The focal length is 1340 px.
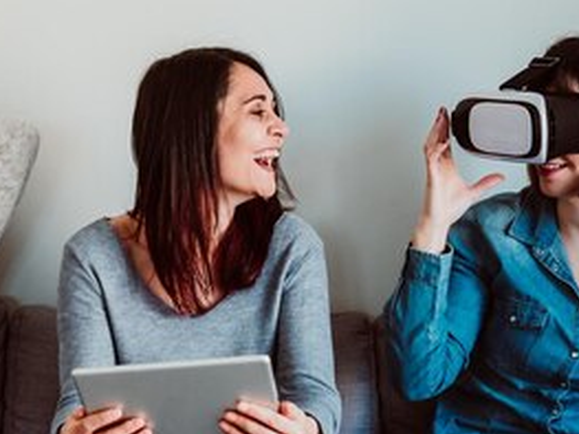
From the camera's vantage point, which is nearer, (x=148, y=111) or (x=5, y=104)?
(x=148, y=111)

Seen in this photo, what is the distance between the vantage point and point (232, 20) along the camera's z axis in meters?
2.33

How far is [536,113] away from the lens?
5.93 feet

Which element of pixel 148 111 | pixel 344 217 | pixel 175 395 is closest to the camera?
pixel 175 395

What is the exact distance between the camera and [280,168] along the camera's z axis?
2327 millimetres

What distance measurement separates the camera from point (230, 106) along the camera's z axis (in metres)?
1.97

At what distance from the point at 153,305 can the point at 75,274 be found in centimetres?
12

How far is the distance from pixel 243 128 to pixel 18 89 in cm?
61

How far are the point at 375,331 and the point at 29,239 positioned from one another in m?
0.66

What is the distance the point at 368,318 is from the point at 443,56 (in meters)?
0.47

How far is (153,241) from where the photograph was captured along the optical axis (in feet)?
6.55

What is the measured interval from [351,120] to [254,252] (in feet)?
1.40

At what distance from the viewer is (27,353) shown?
2.22 meters

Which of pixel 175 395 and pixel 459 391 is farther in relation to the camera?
pixel 459 391

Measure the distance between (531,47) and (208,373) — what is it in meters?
0.96

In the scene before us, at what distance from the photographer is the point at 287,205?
2.30m

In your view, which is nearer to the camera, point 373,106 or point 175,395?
point 175,395

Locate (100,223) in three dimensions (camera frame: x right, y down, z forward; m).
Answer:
(-0.29, 0.01, 2.06)

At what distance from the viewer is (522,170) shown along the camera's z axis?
92.2 inches

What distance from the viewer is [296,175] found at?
236cm

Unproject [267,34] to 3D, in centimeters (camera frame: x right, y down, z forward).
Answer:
(-4, -32, 232)

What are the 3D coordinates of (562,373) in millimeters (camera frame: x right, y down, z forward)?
(393, 225, 1961)

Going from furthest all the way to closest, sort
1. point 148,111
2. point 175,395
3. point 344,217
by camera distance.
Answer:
point 344,217 > point 148,111 > point 175,395
